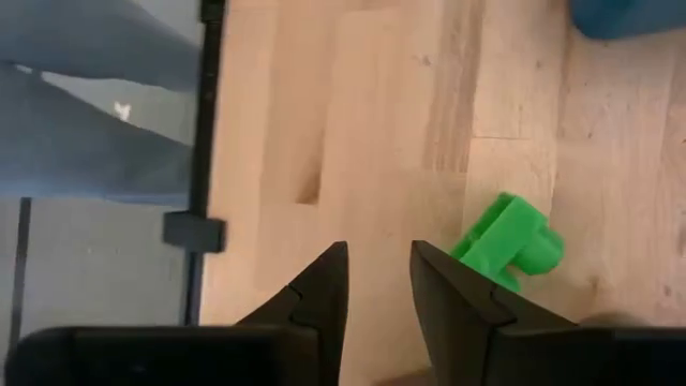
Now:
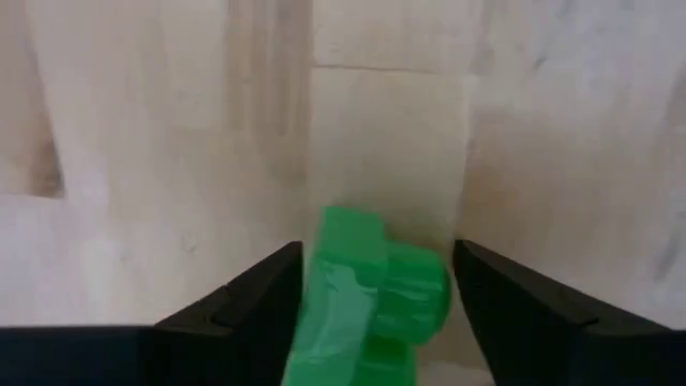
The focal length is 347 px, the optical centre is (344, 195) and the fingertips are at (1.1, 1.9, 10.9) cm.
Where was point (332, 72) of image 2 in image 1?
[482, 140]
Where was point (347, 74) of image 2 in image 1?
[490, 141]
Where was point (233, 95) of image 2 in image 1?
[430, 151]
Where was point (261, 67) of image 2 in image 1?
[445, 137]
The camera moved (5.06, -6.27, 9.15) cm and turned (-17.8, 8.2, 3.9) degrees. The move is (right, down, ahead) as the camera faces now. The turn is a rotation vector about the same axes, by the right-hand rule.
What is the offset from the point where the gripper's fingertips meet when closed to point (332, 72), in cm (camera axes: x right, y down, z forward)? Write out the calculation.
Same point in image 1: (482, 140)
Lens distortion: small
With the camera's turn undone = (482, 140) rotated by (17.8, -8.2, -3.9) degrees = (430, 17)
Disparity in x = 430 - 332 = 98 px
Pixels from centre = 430 - 344 = 86 px
Depth = (focal length * move right - pixels from centre * move ahead) / disparity = (347 * 5.06 - 86 * 9.15) / 98 = (1755.82 - 786.9) / 98 = 968.92 / 98 = 9.9 cm
Right of the camera = (x - centre x) * depth / focal length = (332 - 344) * 9.9 / 347 = -0.3 cm
Down from the camera = (y - centre y) * depth / focal length = (72 - 195) * 9.9 / 347 = -3.5 cm
Offset = (right, down, depth) - fingertips = (-0.3, -3.5, 9.9) - (1.1, 1.9, 10.9) = (-1.4, -5.4, -1.0) cm
Between the fingers? no
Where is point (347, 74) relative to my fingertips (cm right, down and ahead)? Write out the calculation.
Same point in image 1: (490, 141)
Lens distortion: small
With the camera's turn undone = (490, 141) rotated by (17.8, -8.2, -3.9) degrees = (438, 18)
Disparity in x = 438 - 347 = 91 px
Pixels from centre = 438 - 344 = 94 px
Depth = (focal length * move right - pixels from centre * move ahead) / disparity = (347 * 5.06 - 94 * 9.15) / 91 = (1755.82 - 860.1) / 91 = 895.72 / 91 = 9.8 cm
Right of the camera = (x - centre x) * depth / focal length = (347 - 344) * 9.8 / 347 = 0.1 cm
Down from the camera = (y - centre y) * depth / focal length = (74 - 195) * 9.8 / 347 = -3.4 cm
Offset = (right, down, depth) - fingertips = (0.1, -3.4, 9.8) - (1.1, 1.9, 10.9) = (-1.0, -5.3, -1.1) cm
Between the fingers? no
